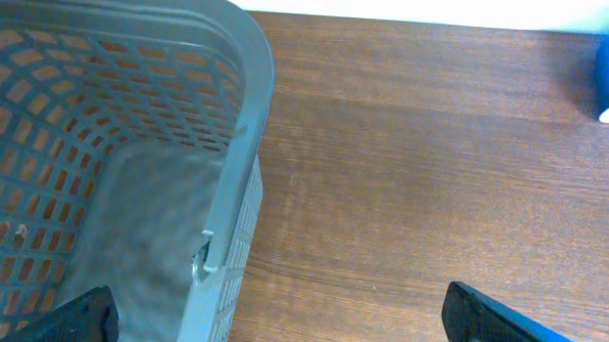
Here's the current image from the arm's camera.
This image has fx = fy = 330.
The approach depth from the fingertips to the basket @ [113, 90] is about 0.29 metres.
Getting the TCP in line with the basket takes 0.18 metres left and 0.01 metres up.
